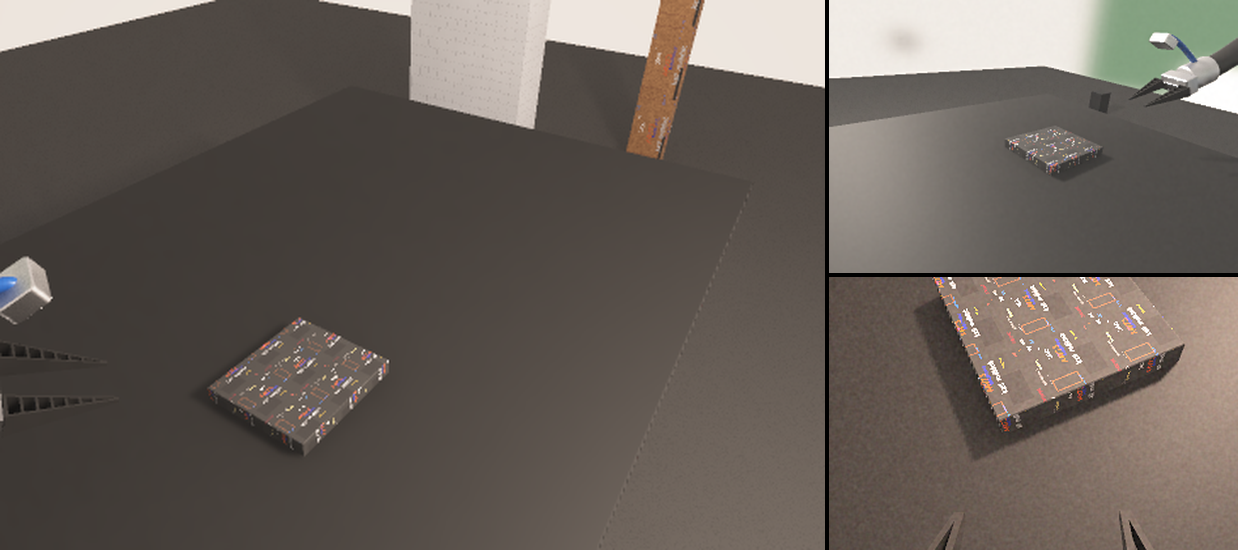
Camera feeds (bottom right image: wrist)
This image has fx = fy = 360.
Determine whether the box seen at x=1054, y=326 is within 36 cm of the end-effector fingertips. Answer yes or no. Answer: Yes
